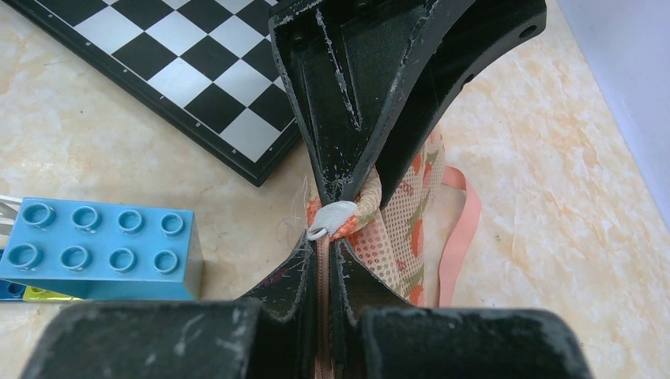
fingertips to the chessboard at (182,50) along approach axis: 196 millimeters
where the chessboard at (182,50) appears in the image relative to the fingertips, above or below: above
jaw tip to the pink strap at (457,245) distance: 212 millimeters
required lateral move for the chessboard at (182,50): left
